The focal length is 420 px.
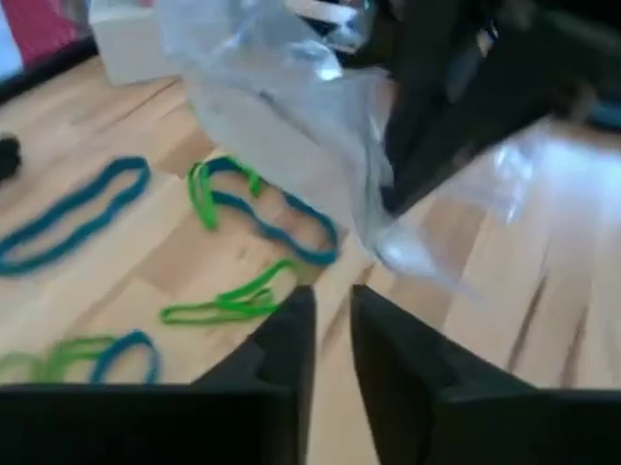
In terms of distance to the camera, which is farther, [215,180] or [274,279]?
[215,180]

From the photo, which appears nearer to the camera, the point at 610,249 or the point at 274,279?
the point at 274,279

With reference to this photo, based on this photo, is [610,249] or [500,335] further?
[610,249]

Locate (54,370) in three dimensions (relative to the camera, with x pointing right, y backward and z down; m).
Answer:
(-0.170, -0.265, 0.091)

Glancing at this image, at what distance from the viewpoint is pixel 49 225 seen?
1.146 ft

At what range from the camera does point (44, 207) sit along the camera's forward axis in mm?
366

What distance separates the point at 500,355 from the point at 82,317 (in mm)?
294

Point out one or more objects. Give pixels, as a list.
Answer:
- green band (236, 301)

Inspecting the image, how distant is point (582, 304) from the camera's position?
319mm

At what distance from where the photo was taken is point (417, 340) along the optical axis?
2.96 inches

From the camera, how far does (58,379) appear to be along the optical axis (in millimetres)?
261

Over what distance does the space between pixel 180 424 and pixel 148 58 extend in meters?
0.550

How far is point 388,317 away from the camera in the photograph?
8.5 cm

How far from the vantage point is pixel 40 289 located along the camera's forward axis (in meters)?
0.306

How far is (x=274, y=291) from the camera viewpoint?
1.035 ft

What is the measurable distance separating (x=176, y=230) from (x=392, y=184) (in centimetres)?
25.0

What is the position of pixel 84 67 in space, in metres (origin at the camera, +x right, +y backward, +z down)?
(-0.303, -0.541, -0.221)

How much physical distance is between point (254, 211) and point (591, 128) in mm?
384
